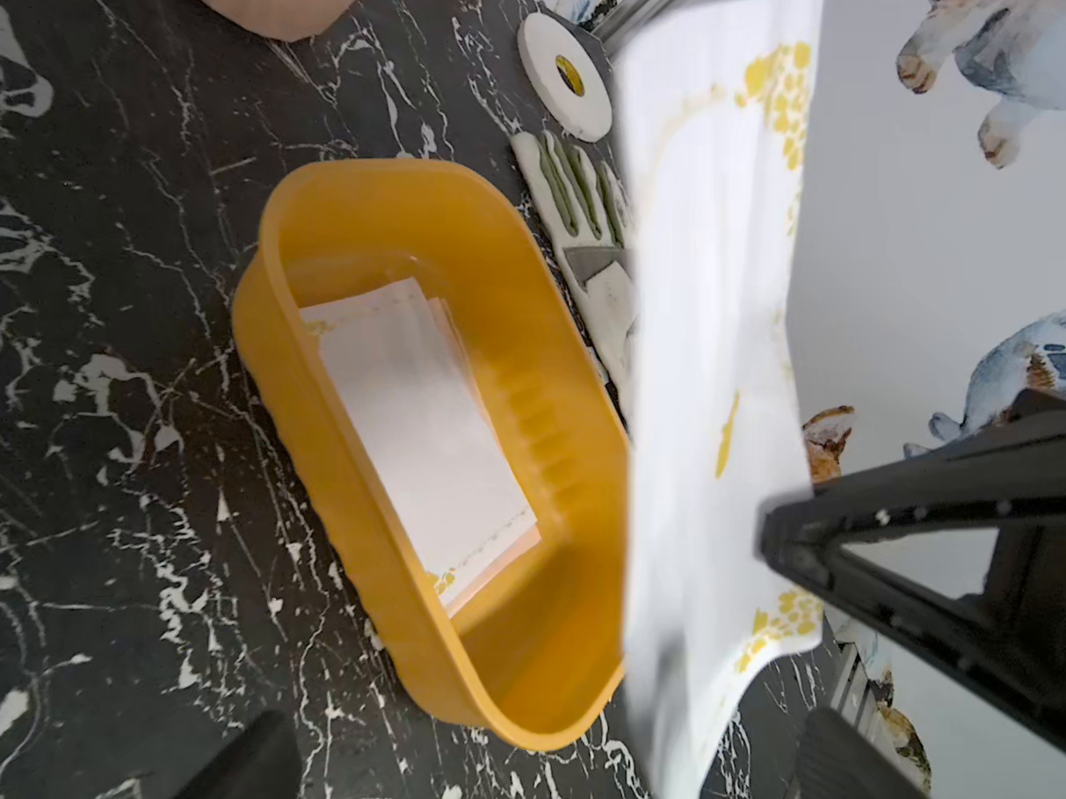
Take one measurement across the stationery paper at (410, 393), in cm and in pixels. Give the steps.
Real span ≈ 14.4 cm
Opposite edges: (365, 294), (494, 575)
Span in pixels = √((494 - 365)² + (575 - 294)²) = 309 px
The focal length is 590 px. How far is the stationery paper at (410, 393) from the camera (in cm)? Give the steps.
Distance from the camera = focal length · real span / span in pixels = 590 · 14.4 / 309 = 27.5 cm
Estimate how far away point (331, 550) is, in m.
0.25
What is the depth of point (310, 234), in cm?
26.1
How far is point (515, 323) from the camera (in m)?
0.33
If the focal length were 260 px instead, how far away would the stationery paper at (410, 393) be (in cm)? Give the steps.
Distance from the camera = focal length · real span / span in pixels = 260 · 14.4 / 309 = 12.1 cm
